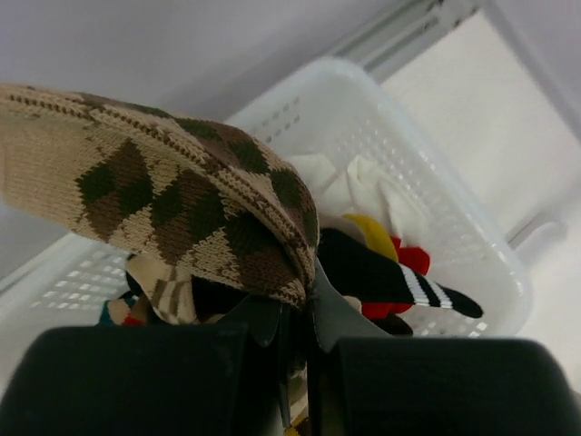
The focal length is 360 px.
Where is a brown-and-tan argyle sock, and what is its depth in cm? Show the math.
Position in the image: (163, 191)
Edges: (135, 250), (176, 117)
Size in the image = √((176 - 135)² + (250 - 117)²) = 139 px
True size ≈ 3.7 cm
Depth = focal length × true size / size in the image = 360 × 3.7 / 139 = 9.6 cm
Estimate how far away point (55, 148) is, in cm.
9.1
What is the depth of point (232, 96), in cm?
35.9
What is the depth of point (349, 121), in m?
0.31
